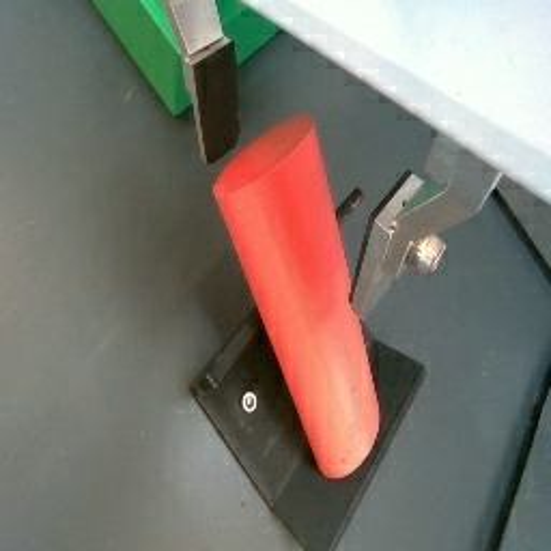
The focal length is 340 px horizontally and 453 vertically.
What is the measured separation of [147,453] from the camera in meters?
0.199

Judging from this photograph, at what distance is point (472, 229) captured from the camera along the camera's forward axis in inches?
13.11

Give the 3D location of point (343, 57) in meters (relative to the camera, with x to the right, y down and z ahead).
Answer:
(0.016, -0.035, 0.072)

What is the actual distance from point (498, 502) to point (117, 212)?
340mm

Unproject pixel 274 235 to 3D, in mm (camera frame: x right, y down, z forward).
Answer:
(2, -12, 136)

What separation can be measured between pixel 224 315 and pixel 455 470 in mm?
206

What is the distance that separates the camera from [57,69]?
9.15 inches

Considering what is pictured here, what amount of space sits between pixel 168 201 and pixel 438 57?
0.204 metres

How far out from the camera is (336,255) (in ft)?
0.521

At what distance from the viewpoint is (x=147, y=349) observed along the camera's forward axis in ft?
0.696

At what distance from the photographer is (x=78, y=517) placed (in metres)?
0.182

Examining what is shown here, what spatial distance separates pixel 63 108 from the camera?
0.228m

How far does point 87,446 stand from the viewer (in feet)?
0.624

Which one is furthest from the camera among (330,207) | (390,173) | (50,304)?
(390,173)

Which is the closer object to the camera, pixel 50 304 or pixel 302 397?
pixel 302 397

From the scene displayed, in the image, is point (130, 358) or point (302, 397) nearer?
point (302, 397)

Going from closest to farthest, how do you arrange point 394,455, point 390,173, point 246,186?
point 246,186 < point 394,455 < point 390,173

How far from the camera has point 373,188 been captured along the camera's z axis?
302 millimetres

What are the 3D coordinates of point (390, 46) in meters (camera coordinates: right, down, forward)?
(0.024, -0.034, 0.065)

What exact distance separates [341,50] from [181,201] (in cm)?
18.7

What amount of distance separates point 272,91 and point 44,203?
185mm

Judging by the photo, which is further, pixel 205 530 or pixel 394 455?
pixel 394 455

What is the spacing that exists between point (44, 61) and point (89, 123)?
0.045 metres
